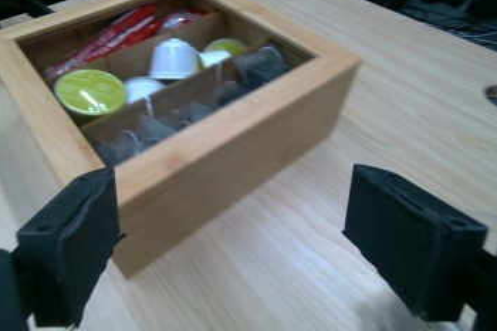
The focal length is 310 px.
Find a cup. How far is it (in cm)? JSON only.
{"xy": [175, 63], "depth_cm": 27.0}
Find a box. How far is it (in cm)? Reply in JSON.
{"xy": [183, 181], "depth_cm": 18.7}
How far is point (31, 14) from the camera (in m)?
0.407
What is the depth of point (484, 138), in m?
0.300
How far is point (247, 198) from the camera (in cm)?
26.2
